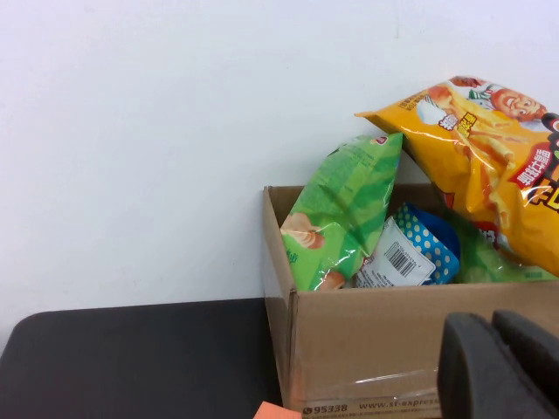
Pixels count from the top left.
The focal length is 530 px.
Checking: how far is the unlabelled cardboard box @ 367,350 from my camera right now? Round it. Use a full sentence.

The unlabelled cardboard box @ 367,350 sits 44 centimeters from the camera.

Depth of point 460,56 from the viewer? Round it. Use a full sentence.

Relative to the camera, point 460,56 sits at a depth of 54 centimeters.

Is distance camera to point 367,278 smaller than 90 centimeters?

yep

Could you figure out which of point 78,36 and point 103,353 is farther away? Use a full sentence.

Of point 78,36 and point 103,353, the one farther from the camera is point 103,353.

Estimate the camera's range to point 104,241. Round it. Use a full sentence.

The depth at point 104,241 is 59 centimeters.

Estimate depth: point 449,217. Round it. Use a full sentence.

As far as I can tell, point 449,217 is 51 centimeters from the camera.

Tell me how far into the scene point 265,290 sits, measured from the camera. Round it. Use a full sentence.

The depth at point 265,290 is 63 centimeters.

